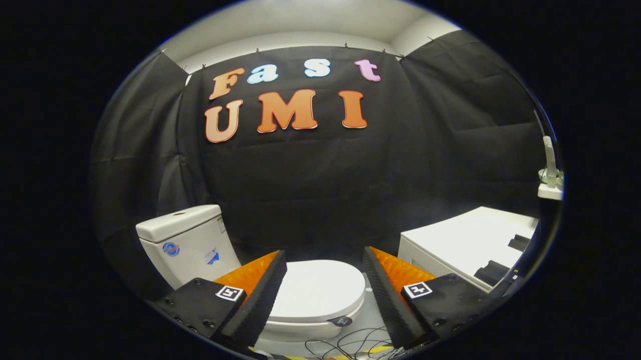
- Say the depth of point column 386, row 154. Answer in cm.
- 108.2 cm
- how far is it point column 423, row 102 to point column 423, row 218
Answer in cm.
- 108.5 cm
- Can you tell how far point column 423, row 102 is from the camera? Answer in cm.
- 99.0 cm
- From the camera, how far is point column 324, row 229? Answer in cm.
- 108.2 cm
- Please tell me the depth of point column 412, row 83 as seen from the camera. Answer in cm.
- 98.5 cm
- Is point column 243, row 106 further back in the scene than point column 423, row 218?
- No
- From where this photo was taken, how far away is point column 401, row 173? Answer in cm.
- 108.5 cm
- What is the direct line distance between point column 412, row 83 and point column 401, row 173? Answer in cm.
- 93.7 cm
